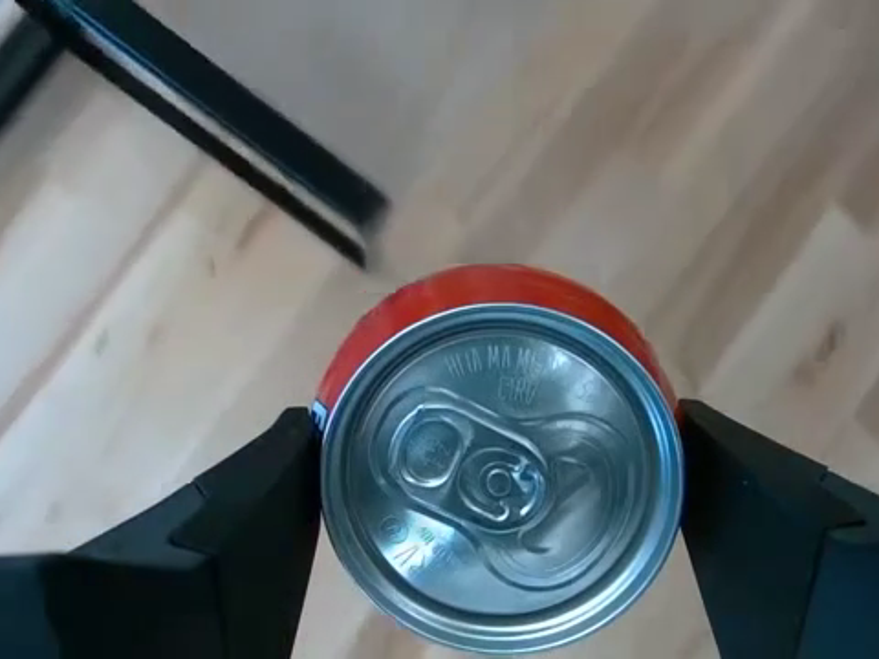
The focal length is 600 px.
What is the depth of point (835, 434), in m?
0.373
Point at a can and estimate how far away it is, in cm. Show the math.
Pixel: (495, 403)
Endpoints: (323, 474), (679, 442)
Apparent size = sqrt((679 - 323)^2 + (474 - 442)^2) = 357 px
Real size ≈ 5.5 cm
Distance = focal length * real size / apparent size = 600 * 5.5 / 357 = 9.2 cm
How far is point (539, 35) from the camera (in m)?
0.348
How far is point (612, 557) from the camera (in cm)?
9.4
